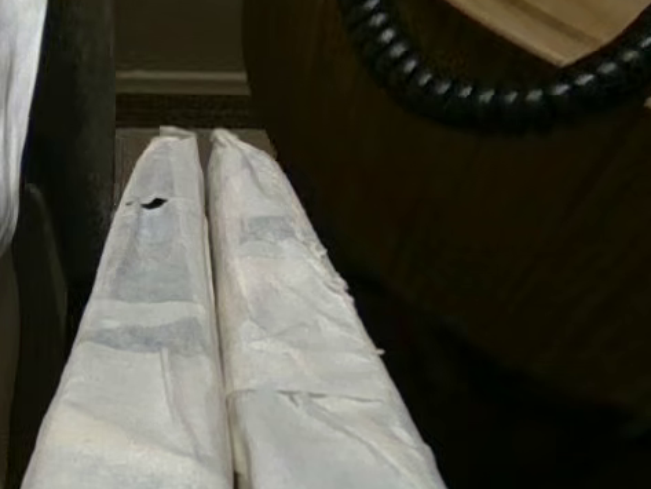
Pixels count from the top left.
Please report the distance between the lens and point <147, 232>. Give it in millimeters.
Maybe 108 millimeters.
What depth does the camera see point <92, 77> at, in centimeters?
Somewhere near 52.3 centimeters.
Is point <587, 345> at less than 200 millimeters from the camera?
no
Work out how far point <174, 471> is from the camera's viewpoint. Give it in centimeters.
Estimated at 7.8 centimeters.
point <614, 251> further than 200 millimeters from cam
yes
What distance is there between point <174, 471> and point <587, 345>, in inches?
Just about 11.9 inches.
